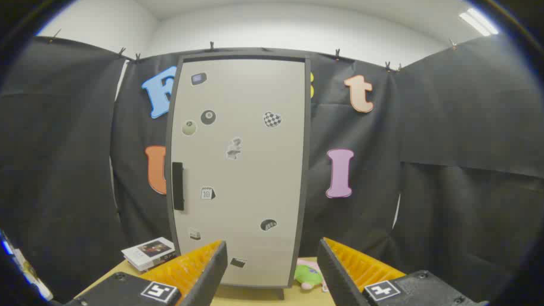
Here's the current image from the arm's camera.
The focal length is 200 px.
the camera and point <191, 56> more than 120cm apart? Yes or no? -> no
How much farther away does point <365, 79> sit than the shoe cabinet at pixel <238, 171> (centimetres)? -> 67.4cm
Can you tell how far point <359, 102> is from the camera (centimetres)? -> 118.5cm
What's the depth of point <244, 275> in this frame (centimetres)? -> 52.3cm
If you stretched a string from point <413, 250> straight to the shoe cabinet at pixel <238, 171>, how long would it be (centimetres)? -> 116.5cm
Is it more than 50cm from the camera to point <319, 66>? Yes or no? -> yes
